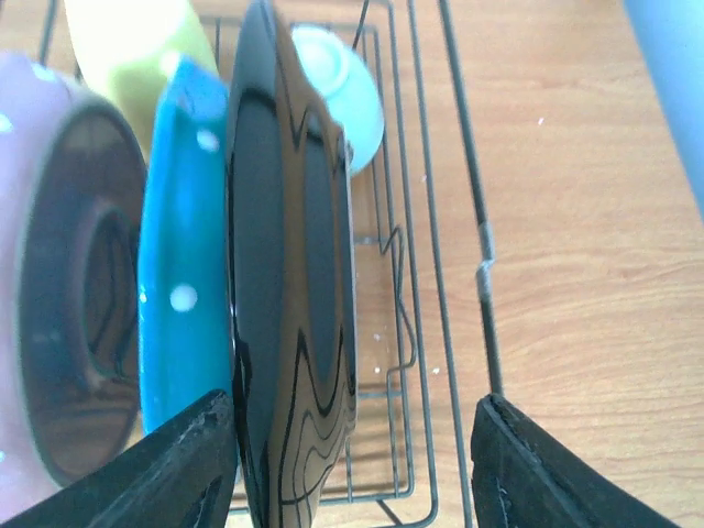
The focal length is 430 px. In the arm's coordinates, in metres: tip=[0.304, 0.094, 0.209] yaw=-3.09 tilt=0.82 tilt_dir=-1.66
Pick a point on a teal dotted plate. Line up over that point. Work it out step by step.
Teal dotted plate: at (182, 253)
Going straight down, the gripper lands at: (314, 409)
Offset right in the image: about -0.041 m
Offset up in the image: about 0.035 m
Image right, in the arm's axes = (cos(yaw), sin(yaw)) = (cos(-3.09), sin(-3.09)) = (-0.999, -0.052)
Image up, in the arm's axes = (-sin(yaw), cos(yaw)) = (0.052, -0.999)
Move = offset right * image right + offset up * image up = -0.041 * (-0.999, -0.052) + 0.035 * (0.052, -0.999) = (0.043, -0.033) m
Target = tip + move = (0.304, 0.094) + (0.043, -0.033) = (0.347, 0.061) m
Length of the move = sqrt(0.043^2 + (-0.033)^2) = 0.054 m
Already lined up (within 0.02 m)? 0.054 >= 0.02, so no
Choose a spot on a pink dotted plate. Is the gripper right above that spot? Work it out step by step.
Pink dotted plate: at (67, 286)
Going straight down, the gripper lands at: (314, 409)
Offset right in the image: about -0.095 m
Offset up in the image: about 0.041 m
Image right, in the arm's axes = (cos(yaw), sin(yaw)) = (cos(-3.09), sin(-3.09)) = (-0.999, -0.052)
Image up, in the arm's axes = (-sin(yaw), cos(yaw)) = (0.052, -0.999)
Move = offset right * image right + offset up * image up = -0.095 * (-0.999, -0.052) + 0.041 * (0.052, -0.999) = (0.097, -0.036) m
Target = tip + move = (0.304, 0.094) + (0.097, -0.036) = (0.401, 0.058) m
Length of the move = sqrt(0.097^2 + (-0.036)^2) = 0.103 m
Lined up (within 0.02 m)? 0.103 >= 0.02, so no
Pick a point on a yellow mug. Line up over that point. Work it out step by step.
Yellow mug: at (132, 43)
Going straight down, the gripper lands at: (314, 409)
Offset right in the image: about -0.103 m
Offset up in the image: about 0.178 m
Image right, in the arm's axes = (cos(yaw), sin(yaw)) = (cos(-3.09), sin(-3.09)) = (-0.999, -0.052)
Image up, in the arm's axes = (-sin(yaw), cos(yaw)) = (0.052, -0.999)
Move = offset right * image right + offset up * image up = -0.103 * (-0.999, -0.052) + 0.178 * (0.052, -0.999) = (0.112, -0.172) m
Target = tip + move = (0.304, 0.094) + (0.112, -0.172) = (0.416, -0.078) m
Length of the move = sqrt(0.112^2 + (-0.172)^2) = 0.205 m
Already lined up (within 0.02 m)? 0.205 >= 0.02, so no
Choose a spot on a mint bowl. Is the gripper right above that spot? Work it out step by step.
Mint bowl: at (342, 88)
Going straight down, the gripper lands at: (314, 409)
Offset right in the image: about 0.010 m
Offset up in the image: about 0.193 m
Image right, in the arm's axes = (cos(yaw), sin(yaw)) = (cos(-3.09), sin(-3.09)) = (-0.999, -0.052)
Image up, in the arm's axes = (-sin(yaw), cos(yaw)) = (0.052, -0.999)
Move = offset right * image right + offset up * image up = 0.010 * (-0.999, -0.052) + 0.193 * (0.052, -0.999) = (0.000, -0.193) m
Target = tip + move = (0.304, 0.094) + (0.000, -0.193) = (0.304, -0.099) m
Length of the move = sqrt(0.000^2 + (-0.193)^2) = 0.193 m
Lined up (within 0.02 m)? 0.193 >= 0.02, so no
